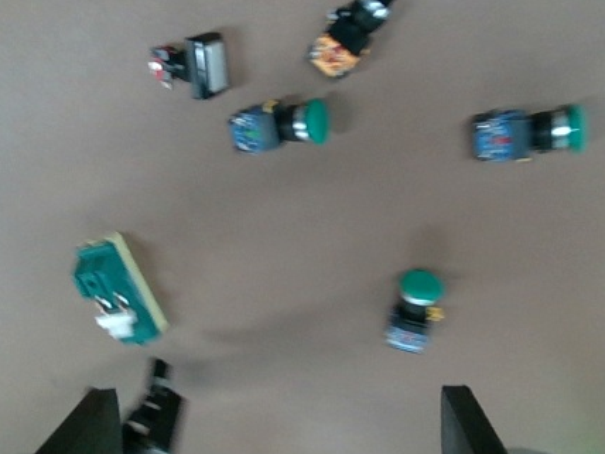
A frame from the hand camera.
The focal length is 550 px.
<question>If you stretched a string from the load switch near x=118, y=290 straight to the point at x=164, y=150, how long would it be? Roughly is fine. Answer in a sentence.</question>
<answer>As the crow flies, the load switch near x=118, y=290 to the point at x=164, y=150 is 153 mm.</answer>
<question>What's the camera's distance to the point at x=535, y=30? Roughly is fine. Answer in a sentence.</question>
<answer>By my estimate, the point at x=535, y=30 is 396 mm from the camera.</answer>
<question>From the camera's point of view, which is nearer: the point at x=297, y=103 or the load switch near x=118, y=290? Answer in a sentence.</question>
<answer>Looking at the point at x=297, y=103 and the load switch near x=118, y=290, the camera sits closer to the point at x=297, y=103.</answer>
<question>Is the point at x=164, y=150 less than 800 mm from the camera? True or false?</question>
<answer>true</answer>
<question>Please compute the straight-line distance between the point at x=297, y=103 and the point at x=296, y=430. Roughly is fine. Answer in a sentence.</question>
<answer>In the real scene, the point at x=297, y=103 and the point at x=296, y=430 are separated by 393 mm, point to point.</answer>
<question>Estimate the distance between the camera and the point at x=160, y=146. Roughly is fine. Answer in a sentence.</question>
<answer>The distance from the camera to the point at x=160, y=146 is 514 mm.</answer>
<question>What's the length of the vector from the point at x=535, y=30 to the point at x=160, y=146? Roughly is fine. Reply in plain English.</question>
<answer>Straight-line distance, the point at x=535, y=30 to the point at x=160, y=146: 337 mm.</answer>
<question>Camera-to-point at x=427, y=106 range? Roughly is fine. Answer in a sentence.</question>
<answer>The camera's distance to the point at x=427, y=106 comes out to 441 mm.</answer>
